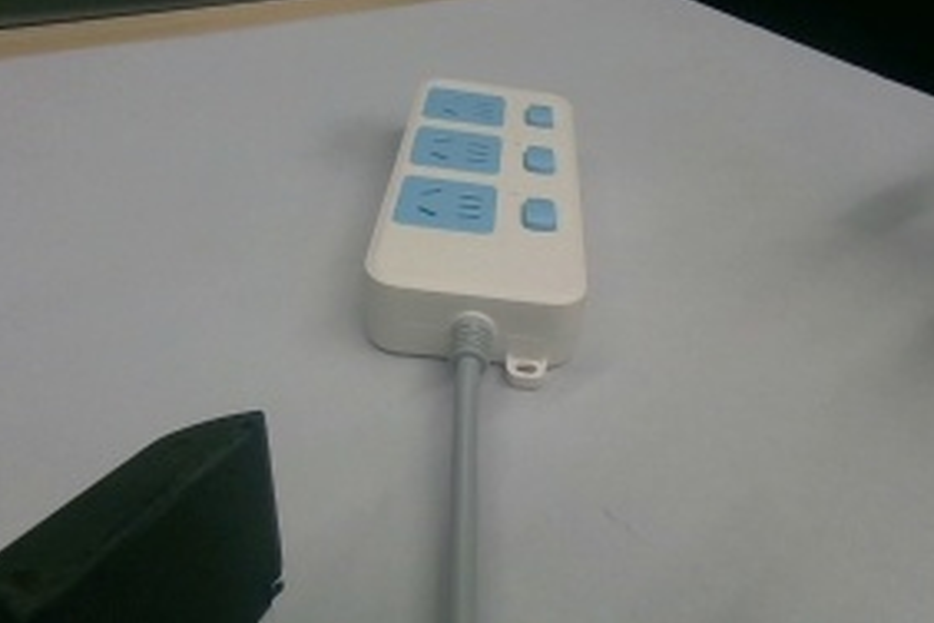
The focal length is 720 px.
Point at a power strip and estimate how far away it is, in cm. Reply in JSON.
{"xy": [478, 230], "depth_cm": 24.5}
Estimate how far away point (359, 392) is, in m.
0.223
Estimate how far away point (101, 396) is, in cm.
20.7
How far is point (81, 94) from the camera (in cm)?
32.9
